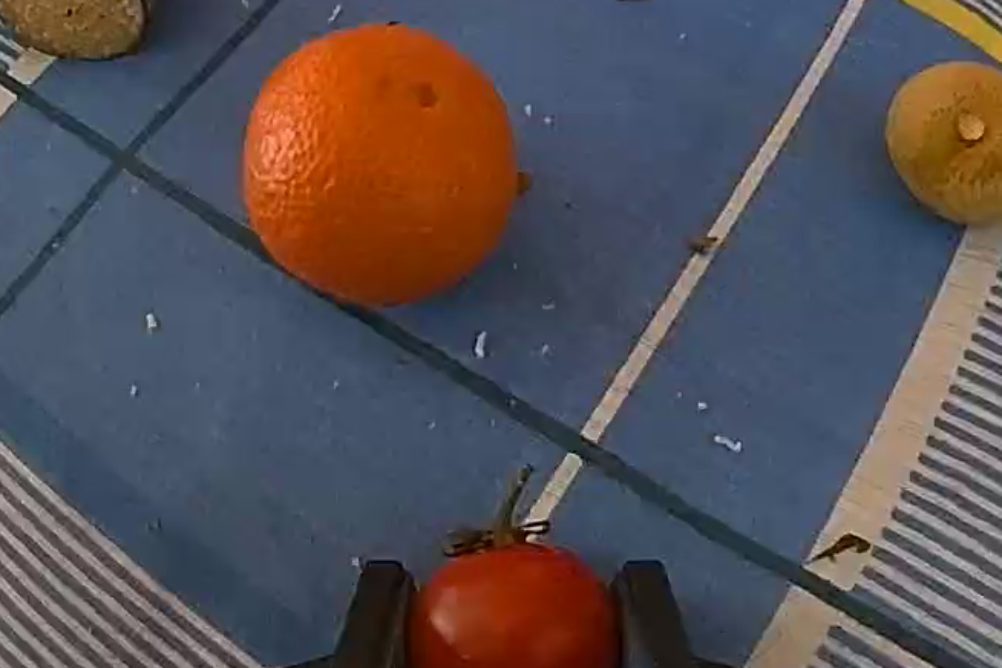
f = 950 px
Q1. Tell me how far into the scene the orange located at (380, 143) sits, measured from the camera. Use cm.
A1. About 11.8 cm from the camera.

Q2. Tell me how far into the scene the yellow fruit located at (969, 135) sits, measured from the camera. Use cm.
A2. About 12.7 cm from the camera.

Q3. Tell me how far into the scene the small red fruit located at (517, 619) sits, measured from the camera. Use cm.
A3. About 10.6 cm from the camera.

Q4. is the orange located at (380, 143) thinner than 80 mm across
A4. Yes.

